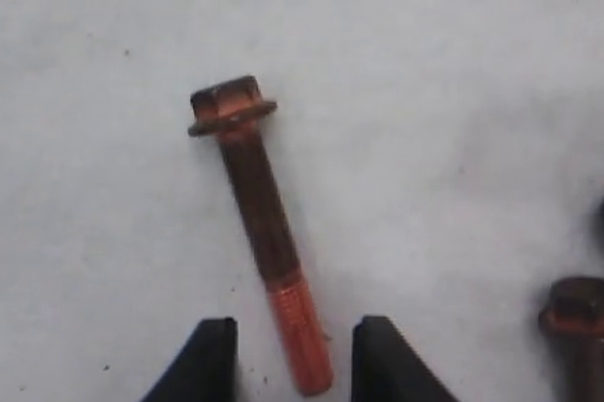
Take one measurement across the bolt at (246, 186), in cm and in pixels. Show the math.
Physical size: about 6.8 cm
Edge pixels: (224, 82), (282, 347)
Apparent size = sqrt((282 - 224)^2 + (347 - 82)^2) = 271 px
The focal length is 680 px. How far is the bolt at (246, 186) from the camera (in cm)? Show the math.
Depth = focal length * physical size / apparent size = 680 * 6.8 / 271 = 17.1 cm
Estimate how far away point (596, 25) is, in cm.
16.6
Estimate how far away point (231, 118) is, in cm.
15.6
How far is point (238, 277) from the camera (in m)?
0.177
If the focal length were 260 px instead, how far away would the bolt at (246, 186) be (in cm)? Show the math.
Depth = focal length * physical size / apparent size = 260 * 6.8 / 271 = 6.5 cm
